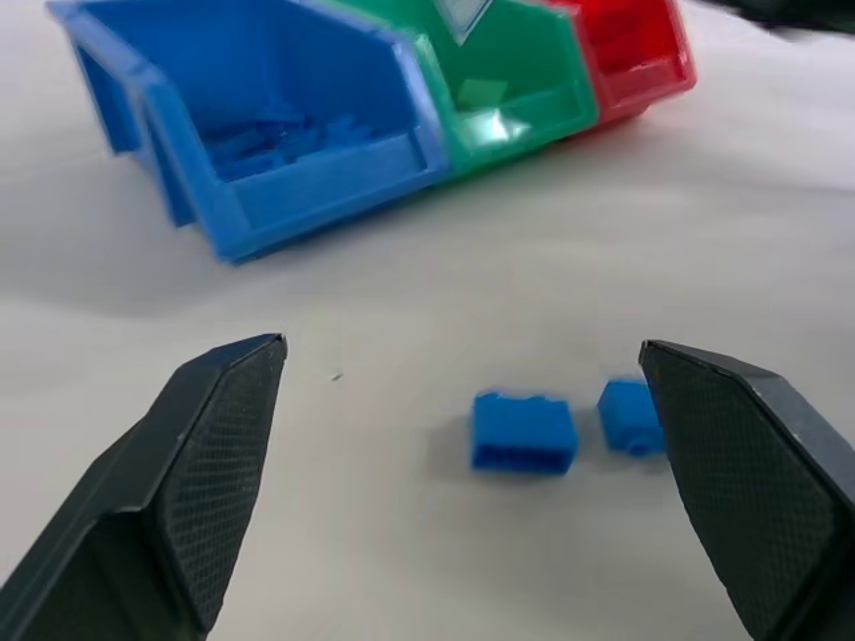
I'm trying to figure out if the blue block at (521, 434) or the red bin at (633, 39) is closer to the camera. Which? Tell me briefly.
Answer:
The blue block, by the look of it.
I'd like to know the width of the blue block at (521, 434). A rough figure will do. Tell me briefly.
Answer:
About 3 cm across.
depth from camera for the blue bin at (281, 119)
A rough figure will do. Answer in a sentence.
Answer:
Its depth is about 32 cm.
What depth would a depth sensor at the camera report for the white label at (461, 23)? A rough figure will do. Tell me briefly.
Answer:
Around 35 cm.
